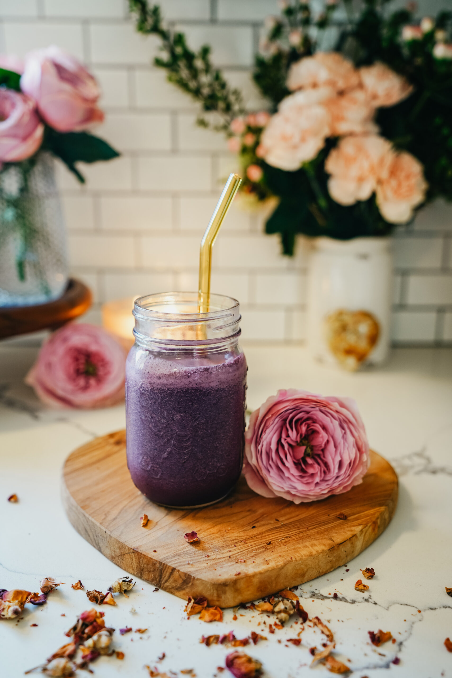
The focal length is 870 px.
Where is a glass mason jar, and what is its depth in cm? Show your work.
Location: (184, 400)
Edges: (184, 506), (186, 292)
Apparent span = √((186 − 184)² + (506 − 292)²) = 214 px
True span ≈ 13.9 cm
Depth = focal length × true span ÷ apparent span = 870 × 13.9 ÷ 214 = 56.5 cm
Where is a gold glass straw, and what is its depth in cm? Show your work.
Location: (210, 241)
Edges: (198, 311), (230, 174)
Apparent span = √((230 − 198)² + (311 − 174)²) = 141 px
True span ≈ 9.1 cm
Depth = focal length × true span ÷ apparent span = 870 × 9.1 ÷ 141 = 56.1 cm
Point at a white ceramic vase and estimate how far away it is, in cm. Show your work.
Location: (349, 301)
Edges: (347, 369), (354, 239)
Apparent span = √((354 − 347)² + (369 − 239)²) = 130 px
True span ≈ 13.4 cm
Depth = focal length × true span ÷ apparent span = 870 × 13.4 ÷ 130 = 89.7 cm
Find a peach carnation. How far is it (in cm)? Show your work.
Location: (400, 188)
Edges: (393, 223), (408, 153)
Apparent span = √((408 − 393)² + (223 − 153)²) = 72 px
True span ≈ 6.7 cm
Depth = focal length × true span ÷ apparent span = 870 × 6.7 ÷ 72 = 81.0 cm
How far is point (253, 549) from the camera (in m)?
0.540
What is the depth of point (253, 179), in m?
0.866
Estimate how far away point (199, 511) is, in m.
0.583
